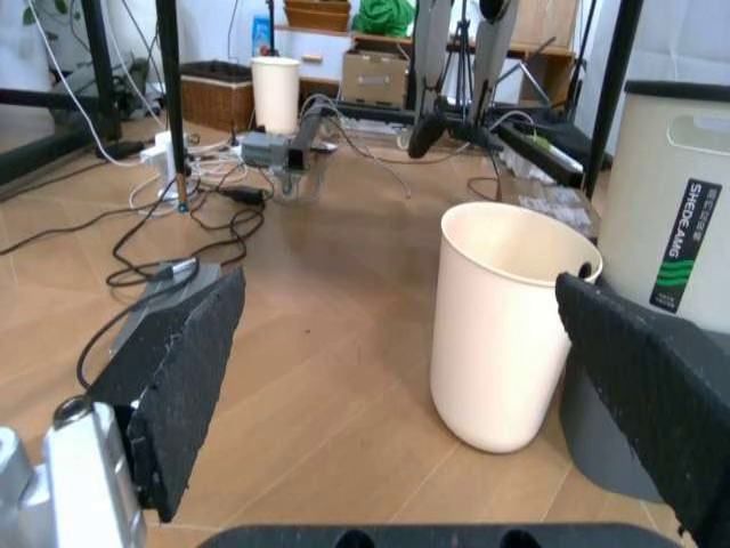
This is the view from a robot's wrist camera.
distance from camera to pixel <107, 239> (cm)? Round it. 100 cm.
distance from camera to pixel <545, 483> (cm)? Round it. 56 cm.
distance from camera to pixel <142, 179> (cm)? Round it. 134 cm.
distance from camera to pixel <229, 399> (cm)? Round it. 63 cm.
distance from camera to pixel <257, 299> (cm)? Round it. 85 cm.
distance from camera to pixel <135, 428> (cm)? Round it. 7 cm.
